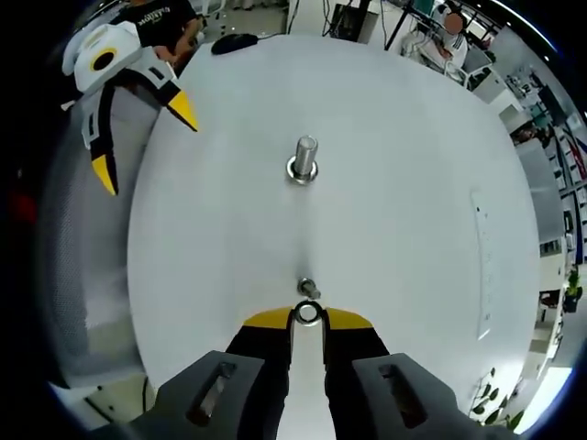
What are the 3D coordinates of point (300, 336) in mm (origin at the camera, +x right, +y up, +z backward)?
(0, -124, -189)

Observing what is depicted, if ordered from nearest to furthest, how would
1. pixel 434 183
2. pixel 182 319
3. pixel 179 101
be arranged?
1. pixel 179 101
2. pixel 182 319
3. pixel 434 183

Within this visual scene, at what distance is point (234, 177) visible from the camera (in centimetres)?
22.0

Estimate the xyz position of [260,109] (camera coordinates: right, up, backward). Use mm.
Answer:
(-58, 168, -245)

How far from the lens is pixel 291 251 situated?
20.8 centimetres

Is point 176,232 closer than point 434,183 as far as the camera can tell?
Yes

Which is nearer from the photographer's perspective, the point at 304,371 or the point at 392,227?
the point at 304,371

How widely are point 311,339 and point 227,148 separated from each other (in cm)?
25.3

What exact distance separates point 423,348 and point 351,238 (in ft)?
0.665

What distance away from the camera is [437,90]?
32.1 cm

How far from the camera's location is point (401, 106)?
27.8 cm

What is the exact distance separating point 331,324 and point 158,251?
219 mm

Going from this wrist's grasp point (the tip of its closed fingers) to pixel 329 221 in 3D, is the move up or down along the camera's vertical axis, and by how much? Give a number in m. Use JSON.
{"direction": "up", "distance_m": 0.065}

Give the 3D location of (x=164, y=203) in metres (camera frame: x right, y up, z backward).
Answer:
(-0.174, 0.026, -0.205)

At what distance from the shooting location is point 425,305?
20.9 cm

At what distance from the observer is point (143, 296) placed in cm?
17.7

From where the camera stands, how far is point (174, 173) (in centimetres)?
21.4

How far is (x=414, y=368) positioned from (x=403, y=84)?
0.476 meters

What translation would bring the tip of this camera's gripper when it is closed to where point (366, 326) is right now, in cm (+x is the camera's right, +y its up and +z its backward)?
(2.8, 1.2, 4.5)

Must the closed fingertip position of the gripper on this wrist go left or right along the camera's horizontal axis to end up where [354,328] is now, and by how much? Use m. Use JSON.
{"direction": "right", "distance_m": 0.022}

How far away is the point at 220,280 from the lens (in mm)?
194

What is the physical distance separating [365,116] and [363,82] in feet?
0.336

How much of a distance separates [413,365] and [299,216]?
184mm

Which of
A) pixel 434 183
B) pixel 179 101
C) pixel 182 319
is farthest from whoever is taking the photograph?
pixel 434 183

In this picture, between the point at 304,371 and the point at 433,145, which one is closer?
the point at 304,371

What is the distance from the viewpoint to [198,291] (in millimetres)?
189

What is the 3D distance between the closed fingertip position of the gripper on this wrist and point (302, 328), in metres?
0.084
